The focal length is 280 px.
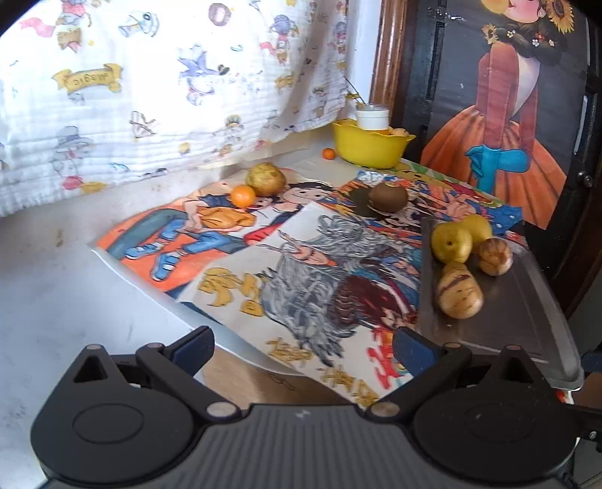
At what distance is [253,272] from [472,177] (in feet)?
3.211

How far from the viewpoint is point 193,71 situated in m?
0.240

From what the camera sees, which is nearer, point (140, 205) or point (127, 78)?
point (127, 78)

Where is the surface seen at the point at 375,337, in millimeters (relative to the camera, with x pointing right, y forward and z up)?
(54, 200, -58)

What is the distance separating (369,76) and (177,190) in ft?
2.193

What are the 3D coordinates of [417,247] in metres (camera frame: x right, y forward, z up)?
(0.152, 0.354, 0.019)

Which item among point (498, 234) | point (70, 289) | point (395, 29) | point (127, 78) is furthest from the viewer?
point (395, 29)

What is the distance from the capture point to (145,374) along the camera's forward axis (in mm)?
80

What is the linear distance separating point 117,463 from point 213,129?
340mm

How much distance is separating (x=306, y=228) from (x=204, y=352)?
24.5 centimetres

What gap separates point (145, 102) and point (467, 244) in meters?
0.393

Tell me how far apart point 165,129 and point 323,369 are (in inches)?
10.89

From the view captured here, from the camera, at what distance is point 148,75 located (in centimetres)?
20.2

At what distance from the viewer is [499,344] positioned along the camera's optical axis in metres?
0.215

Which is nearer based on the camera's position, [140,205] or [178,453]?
[178,453]

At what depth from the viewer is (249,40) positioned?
27.6cm

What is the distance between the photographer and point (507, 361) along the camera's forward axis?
7.4 cm

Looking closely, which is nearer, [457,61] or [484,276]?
[484,276]

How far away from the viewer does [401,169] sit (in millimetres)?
704

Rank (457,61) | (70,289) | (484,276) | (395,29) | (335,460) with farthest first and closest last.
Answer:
1. (457,61)
2. (395,29)
3. (484,276)
4. (70,289)
5. (335,460)

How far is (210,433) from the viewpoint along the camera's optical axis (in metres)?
0.049

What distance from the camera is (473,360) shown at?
8.4 cm

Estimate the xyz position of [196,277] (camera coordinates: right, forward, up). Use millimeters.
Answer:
(-91, 224, -14)
